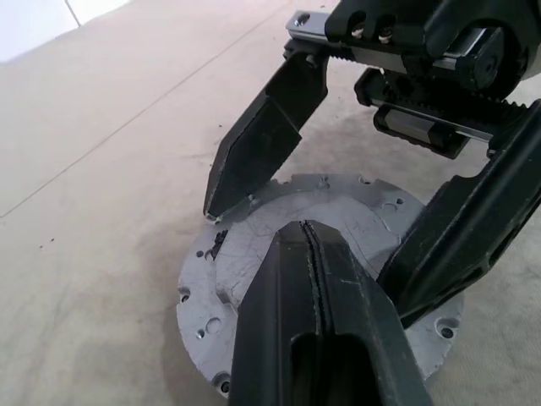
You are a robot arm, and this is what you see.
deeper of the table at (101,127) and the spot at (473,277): The table at (101,127)
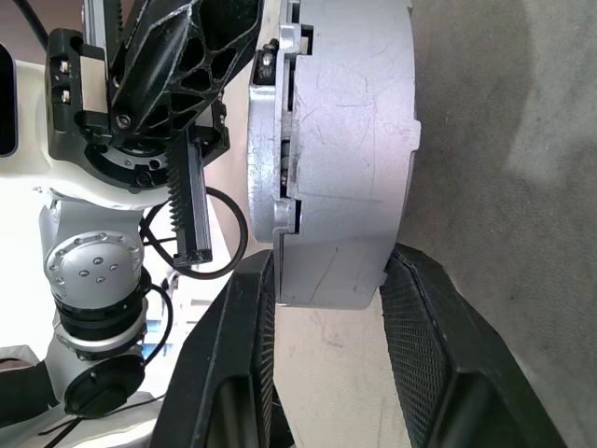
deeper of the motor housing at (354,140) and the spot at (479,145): The spot at (479,145)
